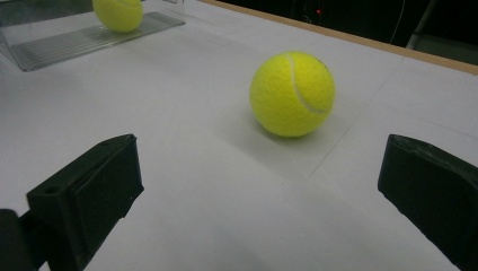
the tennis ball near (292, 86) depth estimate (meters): 0.165
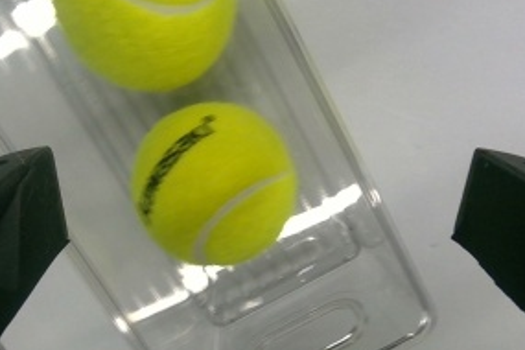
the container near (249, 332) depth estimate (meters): 0.223
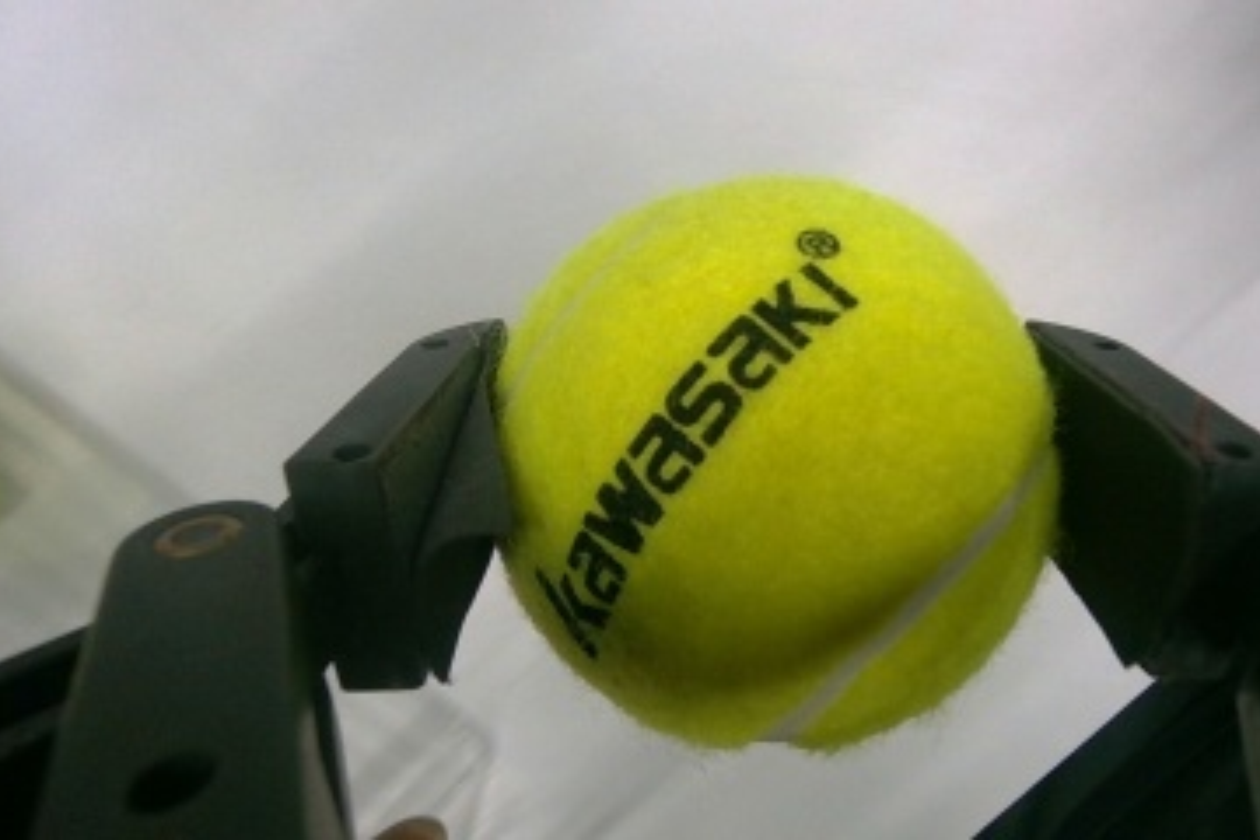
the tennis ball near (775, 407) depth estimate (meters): 0.073
